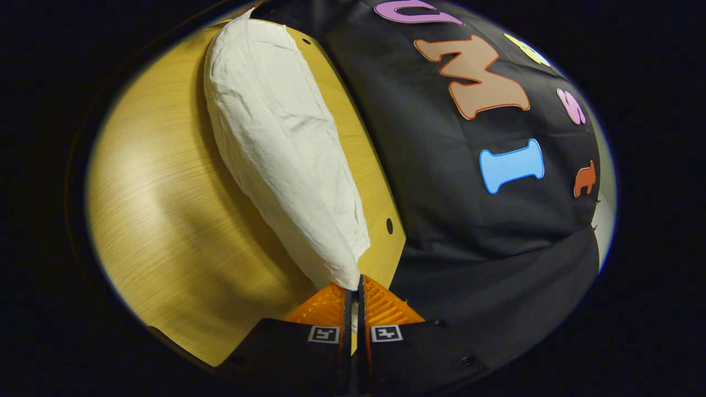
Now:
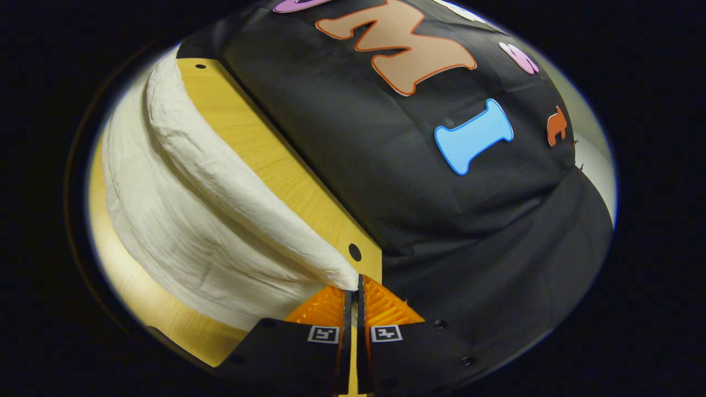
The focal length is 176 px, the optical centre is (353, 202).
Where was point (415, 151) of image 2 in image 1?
[461, 162]
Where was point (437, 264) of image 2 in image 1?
[445, 269]
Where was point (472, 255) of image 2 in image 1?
[477, 271]
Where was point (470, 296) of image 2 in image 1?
[460, 307]
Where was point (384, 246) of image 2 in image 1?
[410, 235]
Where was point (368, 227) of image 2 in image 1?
[403, 214]
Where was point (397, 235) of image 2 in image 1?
[424, 227]
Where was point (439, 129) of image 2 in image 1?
[484, 152]
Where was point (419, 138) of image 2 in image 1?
[467, 154]
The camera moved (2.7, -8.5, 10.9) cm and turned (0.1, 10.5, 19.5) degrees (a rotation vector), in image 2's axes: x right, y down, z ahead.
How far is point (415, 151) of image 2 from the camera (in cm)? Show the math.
Match in image 1: (461, 162)
Lens distortion: too large to triangulate
Estimated depth ≈ 39.4 cm
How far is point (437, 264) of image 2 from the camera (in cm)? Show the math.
Match in image 1: (445, 269)
Lens distortion: too large to triangulate
Estimated depth ≈ 65.5 cm
